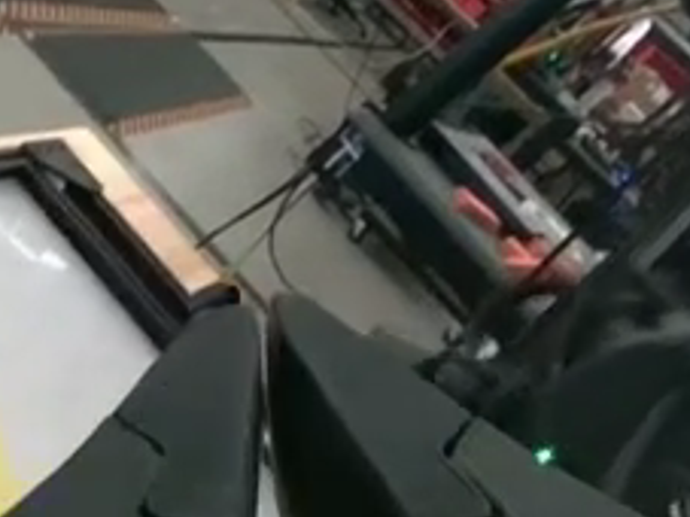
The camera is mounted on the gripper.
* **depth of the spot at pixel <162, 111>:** 3.4 m
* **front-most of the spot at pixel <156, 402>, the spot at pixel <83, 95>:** The spot at pixel <156, 402>
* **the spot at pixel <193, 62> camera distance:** 3.9 m
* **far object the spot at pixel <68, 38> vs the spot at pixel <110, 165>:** The spot at pixel <68, 38>
